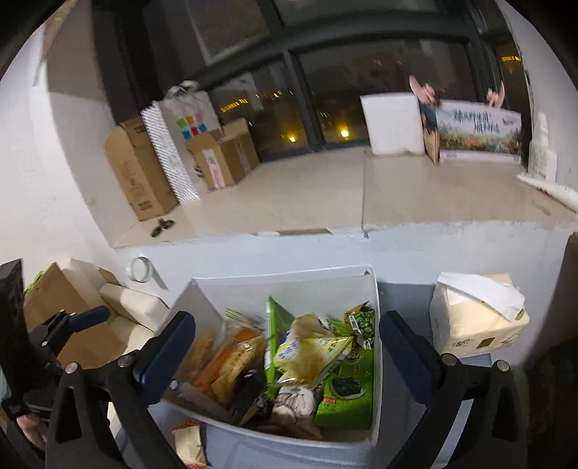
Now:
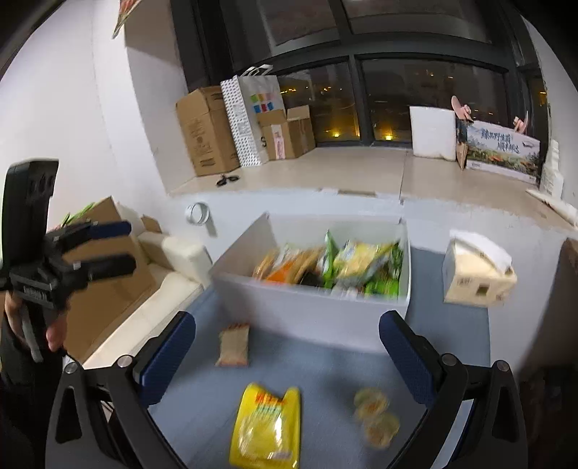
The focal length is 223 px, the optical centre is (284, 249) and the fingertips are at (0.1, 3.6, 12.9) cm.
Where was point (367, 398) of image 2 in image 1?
out of view
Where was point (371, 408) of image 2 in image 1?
out of view
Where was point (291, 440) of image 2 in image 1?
out of view
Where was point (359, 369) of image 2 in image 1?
out of view
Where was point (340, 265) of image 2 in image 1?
[283, 365]
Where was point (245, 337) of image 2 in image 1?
[197, 440]
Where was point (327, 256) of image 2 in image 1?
[270, 340]
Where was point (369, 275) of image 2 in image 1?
[324, 376]
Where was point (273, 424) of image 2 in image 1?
out of view
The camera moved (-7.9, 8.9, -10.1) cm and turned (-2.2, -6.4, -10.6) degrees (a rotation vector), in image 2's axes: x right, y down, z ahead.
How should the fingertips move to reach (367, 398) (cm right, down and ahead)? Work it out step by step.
Same point in image 1: out of view, so can't triangulate
Depth by eye ≈ 20.3 cm
Right of the camera ≈ 9.7 cm
Down from the camera ≈ 17.3 cm
From the fingertips = (right, down, depth) - fingertips = (9.7, 17.3, 20.3) - (0.1, 3.6, 12.9) = (9.6, 13.7, 7.4) cm
Would closing now pinch that exact spot? no
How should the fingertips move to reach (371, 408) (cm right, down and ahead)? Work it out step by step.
Same point in image 1: out of view, so can't triangulate
Depth by eye ≈ 18.9 cm
Right of the camera ≈ 9.8 cm
Down from the camera ≈ 17.8 cm
From the fingertips = (right, down, depth) - fingertips = (9.8, 17.8, 18.9) - (0.1, 3.6, 12.9) = (9.7, 14.2, 6.0) cm
Would closing now pinch that exact spot? no
